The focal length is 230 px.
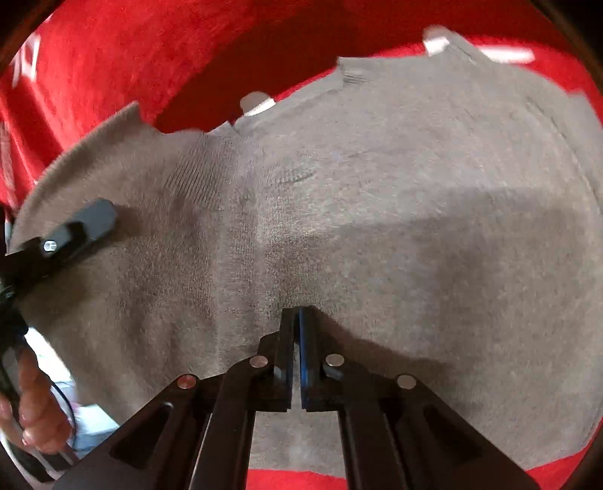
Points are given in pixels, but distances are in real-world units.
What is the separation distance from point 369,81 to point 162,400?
8.83 inches

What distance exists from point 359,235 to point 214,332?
0.11m

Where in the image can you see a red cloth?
(113, 64)

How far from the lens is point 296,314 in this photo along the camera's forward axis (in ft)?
0.39

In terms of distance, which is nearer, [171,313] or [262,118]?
[171,313]

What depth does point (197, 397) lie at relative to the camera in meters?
0.07

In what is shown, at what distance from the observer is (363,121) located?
13.6 centimetres

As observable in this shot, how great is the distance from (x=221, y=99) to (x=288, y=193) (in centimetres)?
13.9

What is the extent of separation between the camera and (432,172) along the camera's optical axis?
110 millimetres

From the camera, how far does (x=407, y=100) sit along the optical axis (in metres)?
0.12

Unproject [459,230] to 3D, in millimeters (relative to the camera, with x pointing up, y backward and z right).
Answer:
(14, -100, 86)

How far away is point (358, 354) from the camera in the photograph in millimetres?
110

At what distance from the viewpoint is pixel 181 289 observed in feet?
0.46

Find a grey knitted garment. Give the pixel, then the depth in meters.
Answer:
(377, 196), 0.127 meters

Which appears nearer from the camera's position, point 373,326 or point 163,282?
point 373,326

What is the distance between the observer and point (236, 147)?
189 mm

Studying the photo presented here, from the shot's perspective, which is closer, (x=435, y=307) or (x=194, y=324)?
(x=435, y=307)

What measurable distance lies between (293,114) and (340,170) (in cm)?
8.0

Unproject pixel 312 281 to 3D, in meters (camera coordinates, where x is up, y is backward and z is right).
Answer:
(-0.013, -0.131, 0.009)
